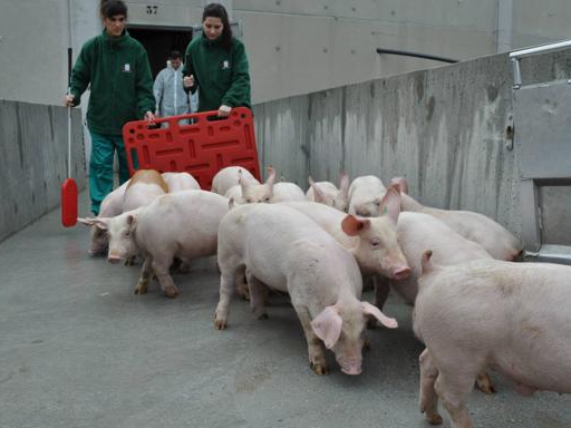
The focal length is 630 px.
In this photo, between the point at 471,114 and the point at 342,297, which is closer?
the point at 342,297

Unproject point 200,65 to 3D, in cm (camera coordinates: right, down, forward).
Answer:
(-82, -143, 608)

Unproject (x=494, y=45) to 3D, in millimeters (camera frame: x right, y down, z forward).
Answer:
(5277, -4264, 15988)

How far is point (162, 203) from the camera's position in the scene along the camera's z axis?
4.12m

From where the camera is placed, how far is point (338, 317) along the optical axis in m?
2.61

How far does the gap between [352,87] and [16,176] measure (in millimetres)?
3667

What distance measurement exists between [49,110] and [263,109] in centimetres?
303

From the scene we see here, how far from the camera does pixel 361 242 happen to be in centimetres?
317

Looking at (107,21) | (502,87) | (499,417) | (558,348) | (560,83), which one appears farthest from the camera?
(107,21)

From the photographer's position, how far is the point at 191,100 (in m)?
10.4

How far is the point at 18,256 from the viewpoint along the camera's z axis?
539cm

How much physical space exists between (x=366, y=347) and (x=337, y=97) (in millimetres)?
3472

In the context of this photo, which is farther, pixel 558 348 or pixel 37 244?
pixel 37 244

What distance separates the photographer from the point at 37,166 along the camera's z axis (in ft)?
25.2

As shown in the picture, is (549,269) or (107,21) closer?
(549,269)

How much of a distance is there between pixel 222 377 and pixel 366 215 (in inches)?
68.7

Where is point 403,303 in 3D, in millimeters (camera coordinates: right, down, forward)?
(721, 551, 3879)

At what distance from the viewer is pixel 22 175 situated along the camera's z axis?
6.96 meters

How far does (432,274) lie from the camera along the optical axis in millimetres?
2344

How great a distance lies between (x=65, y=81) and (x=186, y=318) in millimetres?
10355

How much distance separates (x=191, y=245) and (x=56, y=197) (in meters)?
5.50

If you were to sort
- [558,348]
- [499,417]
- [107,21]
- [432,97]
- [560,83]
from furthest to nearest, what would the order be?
[107,21] > [432,97] > [560,83] > [499,417] > [558,348]

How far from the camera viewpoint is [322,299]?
2.86 m
